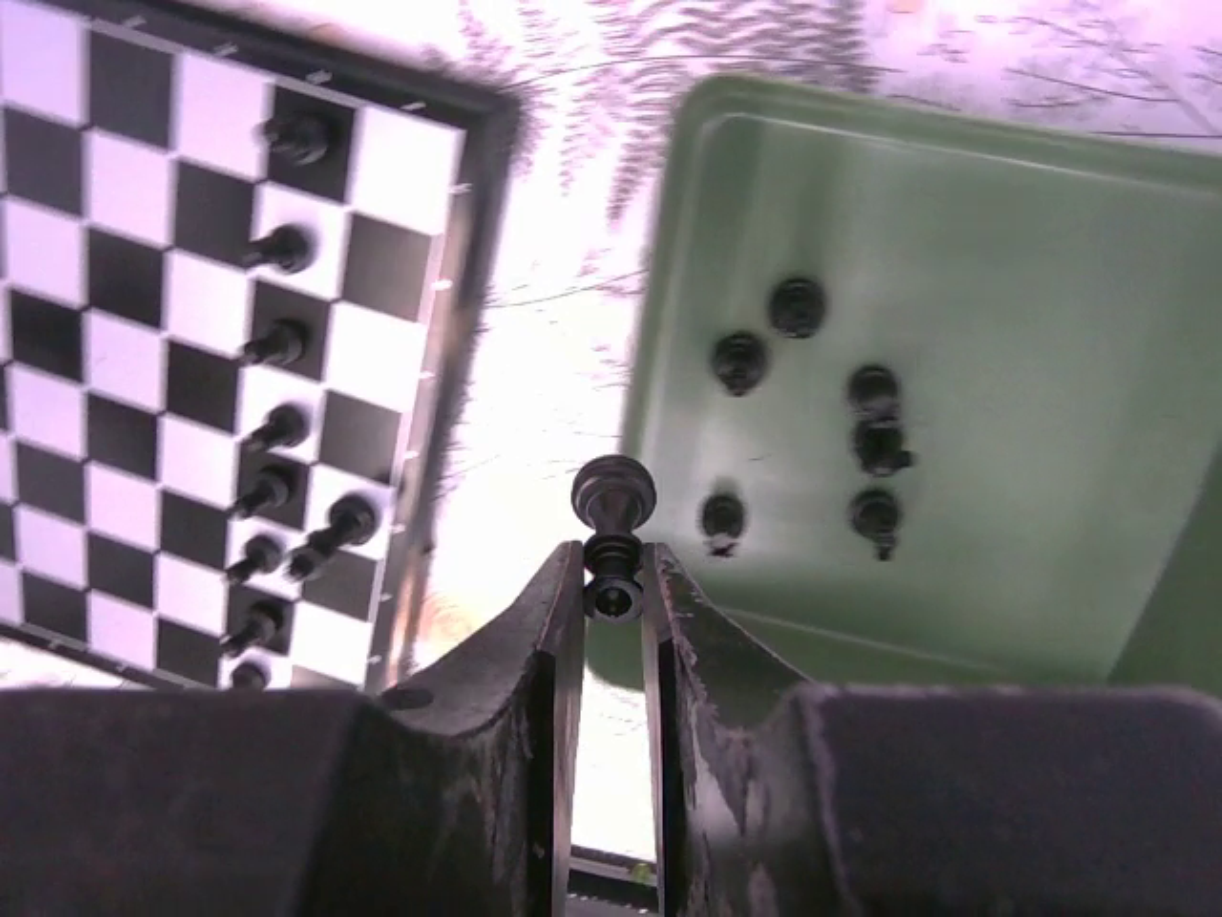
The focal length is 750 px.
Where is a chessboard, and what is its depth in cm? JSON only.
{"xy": [249, 211], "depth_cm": 25.0}
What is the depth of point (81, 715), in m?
0.033
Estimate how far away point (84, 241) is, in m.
0.264
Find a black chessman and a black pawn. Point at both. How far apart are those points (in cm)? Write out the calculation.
Black chessman: pixel (350, 516), depth ≈ 27.9 cm
Black pawn: pixel (287, 428), depth ≈ 27.0 cm
Difference in the image plane ≈ 3.8 cm
Depth difference = 27.9 - 27.0 = 0.9 cm
Distance = sqrt(difference in the image plane^2 + depth difference^2) = sqrt(3.8^2 + 0.9^2) = 3.9 cm
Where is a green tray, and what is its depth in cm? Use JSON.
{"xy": [1028, 272], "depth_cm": 23.5}
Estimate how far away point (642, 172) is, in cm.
24.4
